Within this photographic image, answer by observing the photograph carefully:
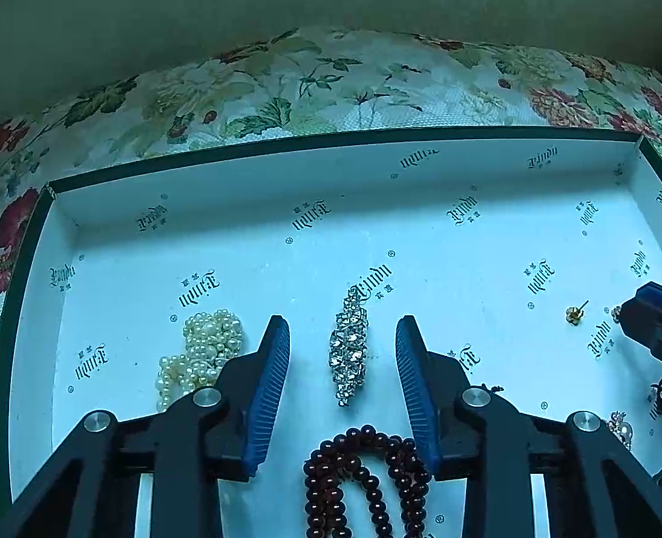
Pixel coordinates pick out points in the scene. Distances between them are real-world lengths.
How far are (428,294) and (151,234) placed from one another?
128mm

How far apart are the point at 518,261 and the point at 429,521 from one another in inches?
4.59

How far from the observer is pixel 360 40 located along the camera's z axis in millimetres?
255

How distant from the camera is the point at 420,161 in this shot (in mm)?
160

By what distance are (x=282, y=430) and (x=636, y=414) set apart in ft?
0.503

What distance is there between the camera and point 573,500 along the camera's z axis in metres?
0.052

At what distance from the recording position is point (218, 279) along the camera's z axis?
0.498 feet

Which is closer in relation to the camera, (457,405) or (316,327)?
(457,405)

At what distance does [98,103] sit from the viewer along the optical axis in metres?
0.252

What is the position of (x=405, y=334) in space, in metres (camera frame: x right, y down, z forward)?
(0.022, 0.020, 0.111)

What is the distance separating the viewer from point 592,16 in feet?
1.058

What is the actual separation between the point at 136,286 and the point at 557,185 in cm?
21.9

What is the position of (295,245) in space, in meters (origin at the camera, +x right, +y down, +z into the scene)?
(-0.015, -0.010, 0.160)

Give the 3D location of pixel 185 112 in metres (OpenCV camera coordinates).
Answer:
(-0.099, -0.103, 0.222)

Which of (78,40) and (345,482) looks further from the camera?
(78,40)

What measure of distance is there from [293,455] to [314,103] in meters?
0.190

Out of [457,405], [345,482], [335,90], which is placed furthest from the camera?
[335,90]

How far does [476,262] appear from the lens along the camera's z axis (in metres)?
0.155

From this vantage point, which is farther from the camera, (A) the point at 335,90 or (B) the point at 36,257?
(A) the point at 335,90

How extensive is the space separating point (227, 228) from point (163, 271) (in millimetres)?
35

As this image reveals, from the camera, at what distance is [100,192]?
0.477ft

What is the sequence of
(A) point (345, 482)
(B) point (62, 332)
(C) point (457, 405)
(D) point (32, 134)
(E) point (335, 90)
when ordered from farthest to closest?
(D) point (32, 134), (E) point (335, 90), (B) point (62, 332), (A) point (345, 482), (C) point (457, 405)

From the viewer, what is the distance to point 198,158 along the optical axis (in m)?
0.145
